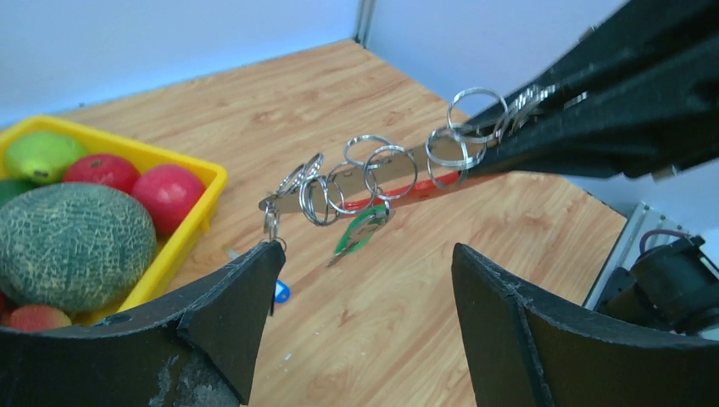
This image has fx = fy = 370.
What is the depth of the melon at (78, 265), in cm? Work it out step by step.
True size ≈ 11.1 cm
Edge pixels: (78, 182), (78, 311)
Apparent size = 311 − 182 = 129 px
Depth = focal length × true size ÷ apparent size = 370 × 11.1 ÷ 129 = 31.8 cm
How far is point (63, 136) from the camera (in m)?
0.414
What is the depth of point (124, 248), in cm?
31.5
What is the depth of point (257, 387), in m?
0.348
